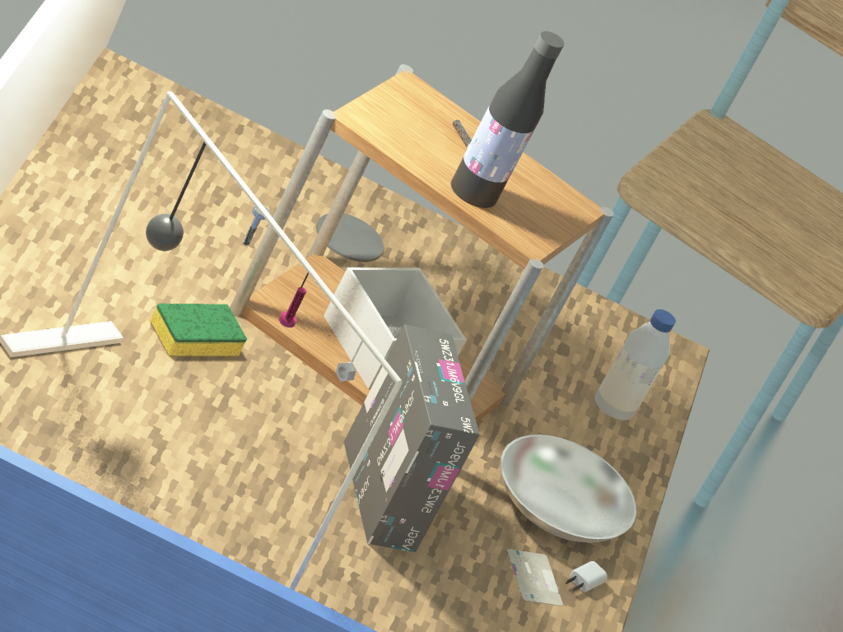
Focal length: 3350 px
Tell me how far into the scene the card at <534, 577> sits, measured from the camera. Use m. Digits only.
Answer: 4.00
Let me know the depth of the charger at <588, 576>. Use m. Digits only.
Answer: 4.01
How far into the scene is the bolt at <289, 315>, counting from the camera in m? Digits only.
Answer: 3.64
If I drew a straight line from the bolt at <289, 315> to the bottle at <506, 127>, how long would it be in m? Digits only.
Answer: 0.42
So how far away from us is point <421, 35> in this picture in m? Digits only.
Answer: 6.80
